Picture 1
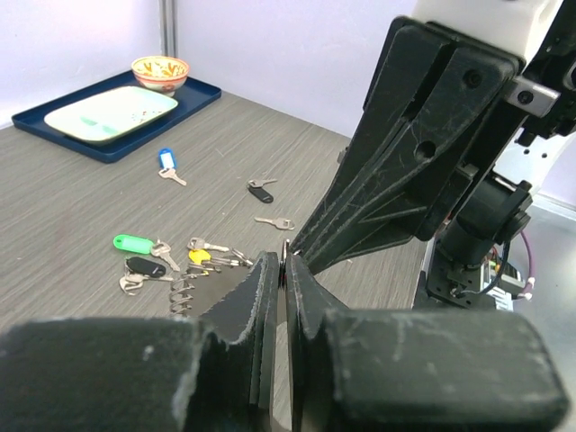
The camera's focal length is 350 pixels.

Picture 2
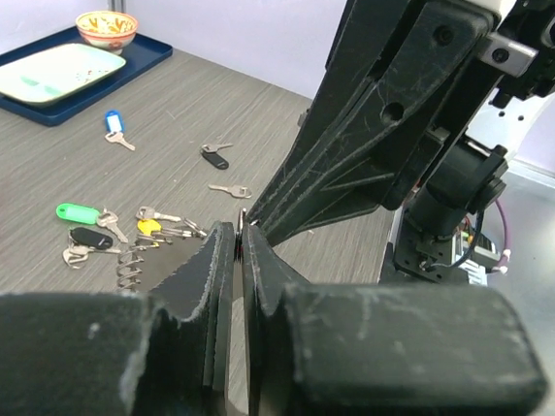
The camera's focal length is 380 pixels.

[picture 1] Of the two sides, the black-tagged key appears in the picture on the left.
